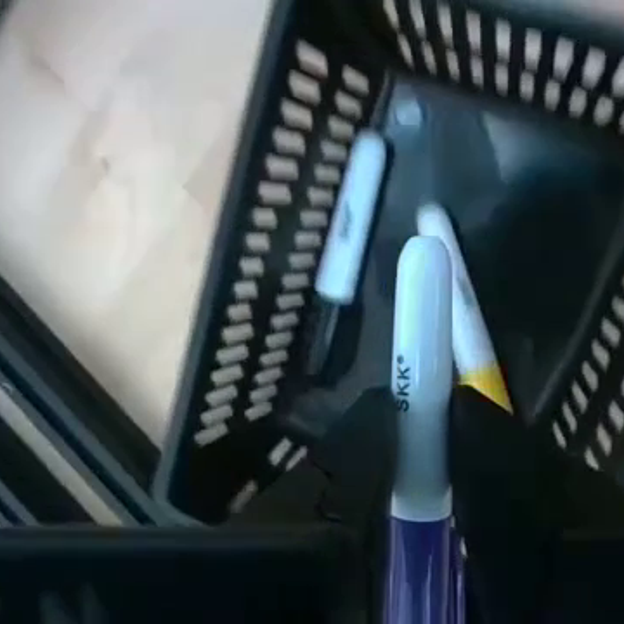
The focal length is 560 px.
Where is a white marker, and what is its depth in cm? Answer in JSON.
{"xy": [356, 207], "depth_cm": 17.5}
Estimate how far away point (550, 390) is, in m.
0.177
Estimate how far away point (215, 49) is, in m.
0.186
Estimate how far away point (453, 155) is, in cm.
17.1
